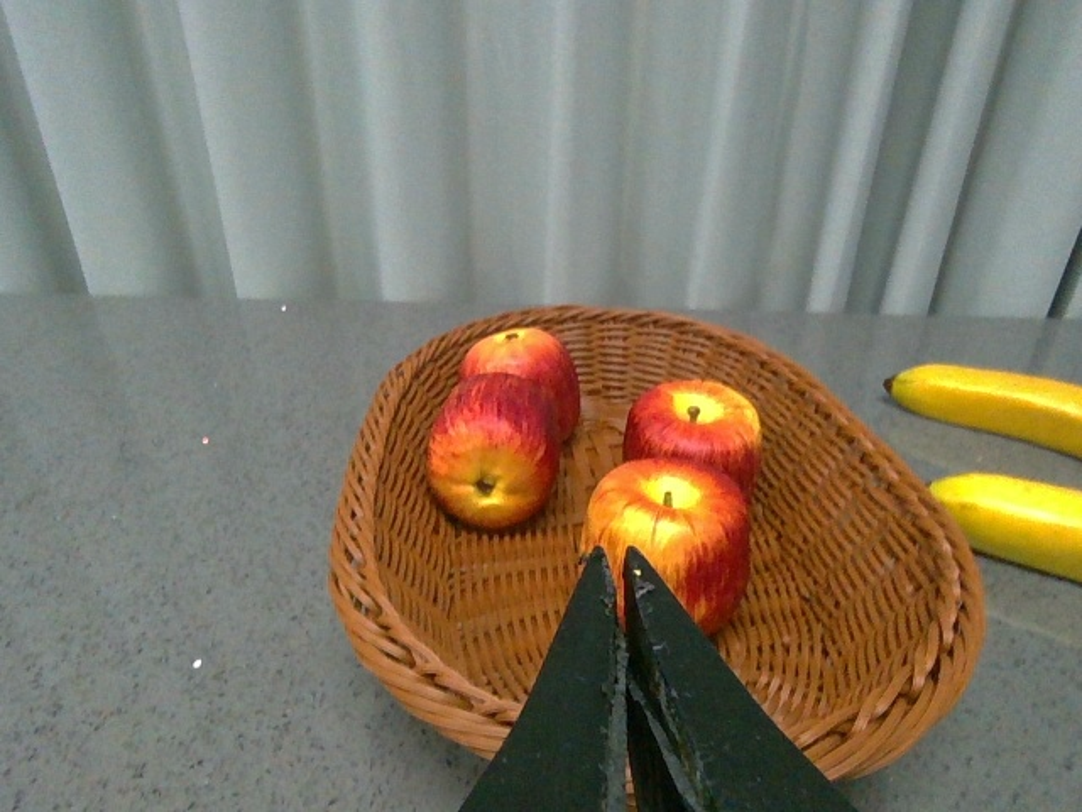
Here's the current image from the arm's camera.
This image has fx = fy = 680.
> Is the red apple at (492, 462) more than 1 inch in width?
yes
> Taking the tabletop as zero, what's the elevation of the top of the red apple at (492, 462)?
It reaches 3.2 inches.
